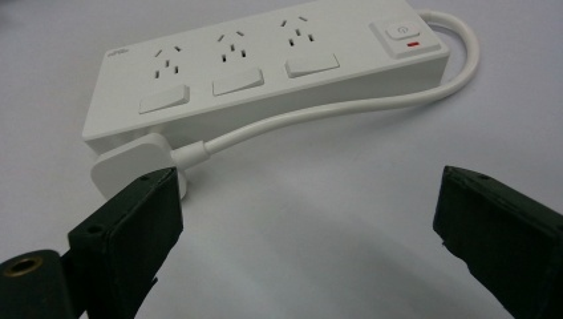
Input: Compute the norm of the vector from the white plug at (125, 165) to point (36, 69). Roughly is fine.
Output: Roughly 20 centimeters in a straight line.
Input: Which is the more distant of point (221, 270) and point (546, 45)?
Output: I'd go with point (546, 45).
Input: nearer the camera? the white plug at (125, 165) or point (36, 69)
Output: It's the white plug at (125, 165).
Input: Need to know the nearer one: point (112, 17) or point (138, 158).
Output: It looks like point (138, 158) is nearer.
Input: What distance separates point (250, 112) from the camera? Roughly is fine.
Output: Its depth is about 17 centimeters.
